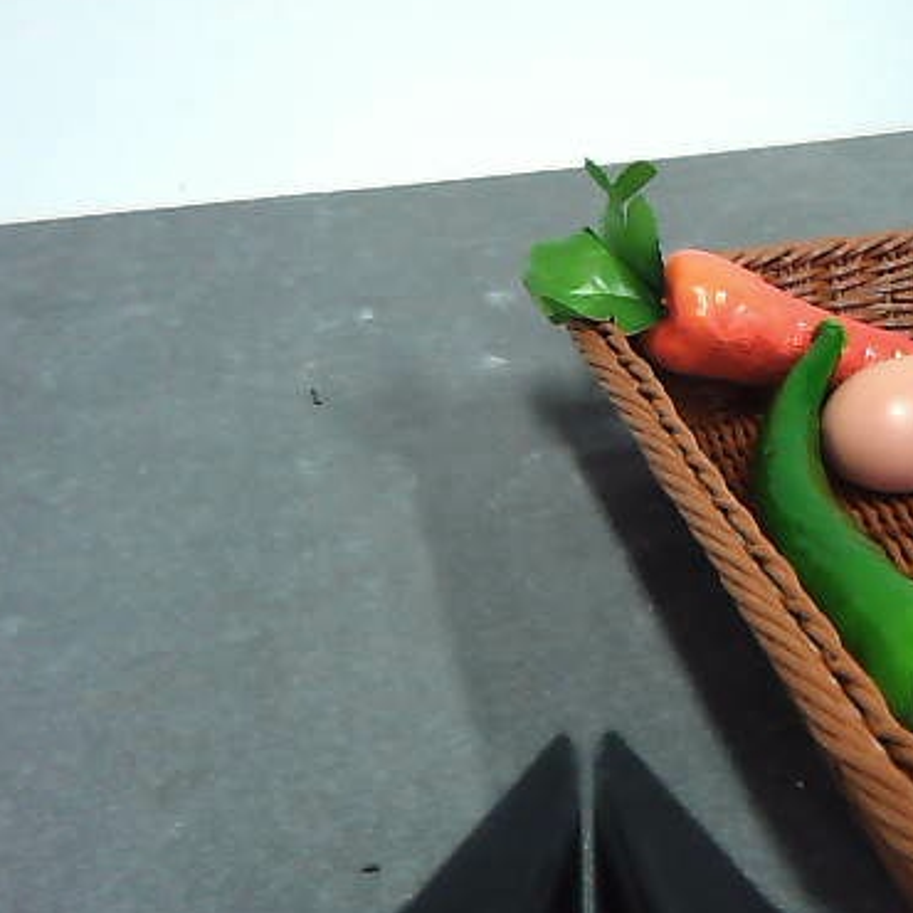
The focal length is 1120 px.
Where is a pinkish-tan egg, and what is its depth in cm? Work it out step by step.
Position in the image: (906, 425)
Endpoints: (910, 356), (910, 489)
Apparent span = 489 - 356 = 133 px
Physical span: about 4.4 cm
Distance = focal length * physical span / apparent span = 1120 * 4.4 / 133 = 37.1 cm
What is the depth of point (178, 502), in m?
0.413
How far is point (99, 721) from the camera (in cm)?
31.7
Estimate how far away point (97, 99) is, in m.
0.659
